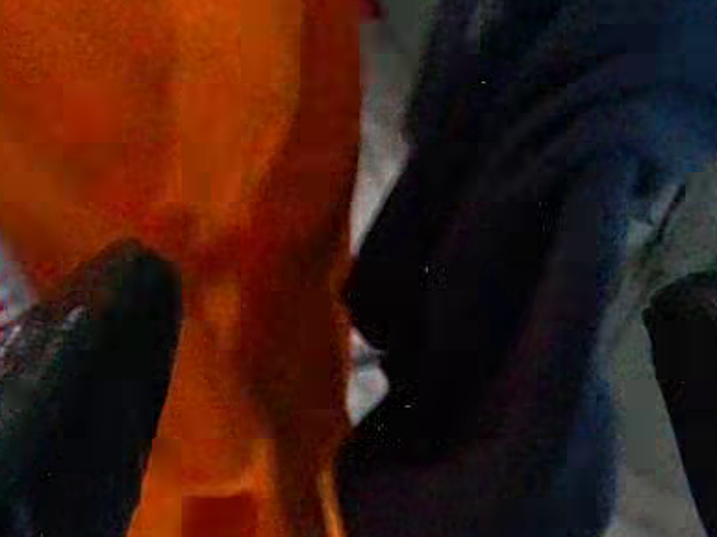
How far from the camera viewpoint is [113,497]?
81mm

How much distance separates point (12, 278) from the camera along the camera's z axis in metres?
0.125

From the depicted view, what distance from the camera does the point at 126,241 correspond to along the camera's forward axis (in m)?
0.099

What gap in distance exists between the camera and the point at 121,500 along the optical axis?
84mm

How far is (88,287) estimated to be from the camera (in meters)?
0.083

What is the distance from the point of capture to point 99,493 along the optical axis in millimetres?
76

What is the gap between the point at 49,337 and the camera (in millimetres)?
73

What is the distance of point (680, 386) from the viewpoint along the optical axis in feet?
0.318

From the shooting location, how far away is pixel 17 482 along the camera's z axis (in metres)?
0.061
